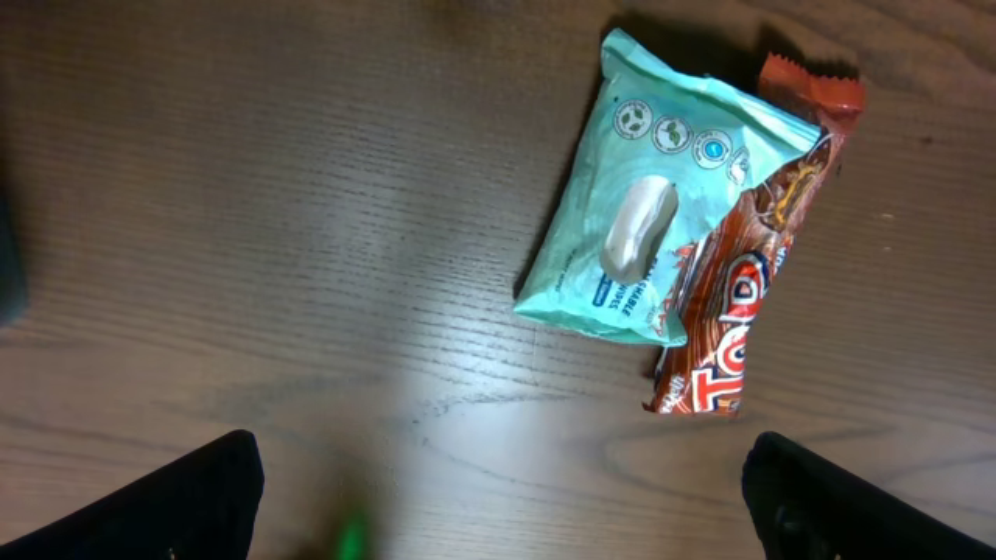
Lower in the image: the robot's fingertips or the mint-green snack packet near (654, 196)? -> the robot's fingertips
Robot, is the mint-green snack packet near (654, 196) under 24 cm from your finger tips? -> yes
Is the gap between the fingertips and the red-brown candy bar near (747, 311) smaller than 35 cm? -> yes
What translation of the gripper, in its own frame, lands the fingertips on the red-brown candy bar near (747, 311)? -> right 10.7 cm, then down 3.6 cm, then forward 12.0 cm
